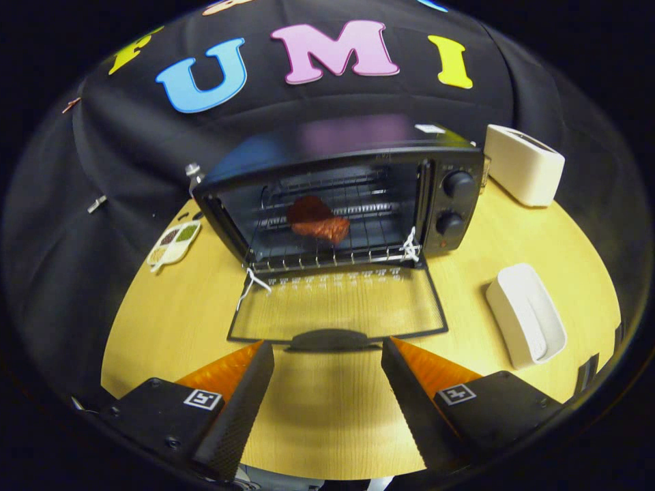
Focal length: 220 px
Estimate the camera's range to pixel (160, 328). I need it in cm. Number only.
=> 31.1
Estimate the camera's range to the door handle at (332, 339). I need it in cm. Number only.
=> 25.5
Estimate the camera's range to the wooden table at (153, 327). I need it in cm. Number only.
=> 31.6
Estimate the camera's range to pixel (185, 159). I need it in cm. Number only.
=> 62.7
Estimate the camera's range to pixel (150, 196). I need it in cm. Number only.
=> 66.5
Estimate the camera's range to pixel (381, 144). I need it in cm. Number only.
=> 20.3
